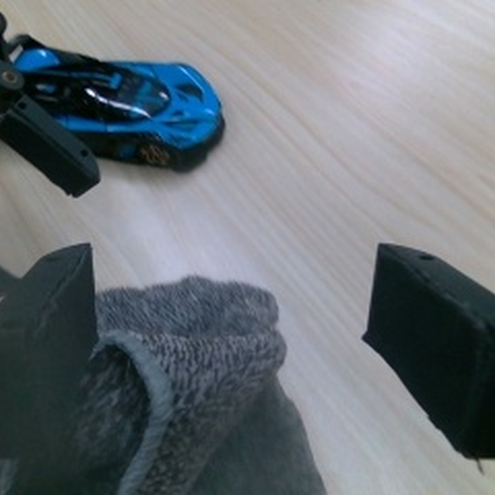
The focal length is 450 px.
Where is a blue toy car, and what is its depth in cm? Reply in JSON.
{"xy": [137, 108], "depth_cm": 26.4}
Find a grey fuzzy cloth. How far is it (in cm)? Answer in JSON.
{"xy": [188, 427], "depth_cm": 14.7}
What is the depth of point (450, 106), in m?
0.28
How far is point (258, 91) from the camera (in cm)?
29.9
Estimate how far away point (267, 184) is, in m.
0.26
